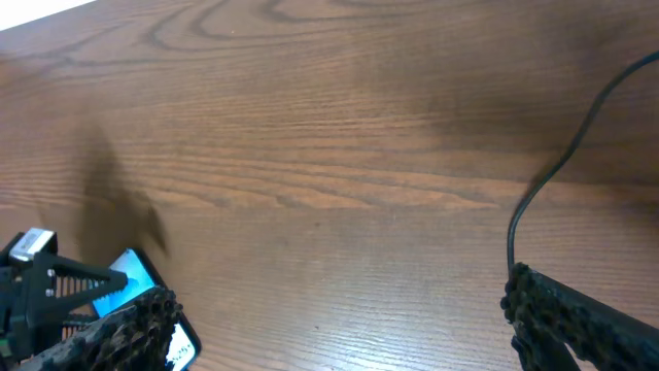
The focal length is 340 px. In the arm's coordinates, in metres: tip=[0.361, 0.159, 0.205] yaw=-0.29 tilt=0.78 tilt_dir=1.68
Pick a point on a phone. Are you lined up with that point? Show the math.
Phone: pixel (134, 264)
Spot straight below the gripper: (414, 288)
Error right in the image ≈ -0.316 m
Error up in the image ≈ 0.020 m
Image right, in the arm's axes = (cos(yaw), sin(yaw)) = (cos(-0.29), sin(-0.29)) = (0.958, -0.286)
Image up, in the arm's axes = (-sin(yaw), cos(yaw)) = (0.286, 0.958)
Move = error right · image right + error up · image up = -0.316 · (0.958, -0.286) + 0.020 · (0.286, 0.958) = (-0.297, 0.110) m
Goal = tip + move = (0.361, 0.159) + (-0.297, 0.110) = (0.064, 0.269) m
Distance to move = √((-0.297)² + 0.110²) = 0.317 m
Lined up (within 0.02 m)? 0.317 ≥ 0.02, so no
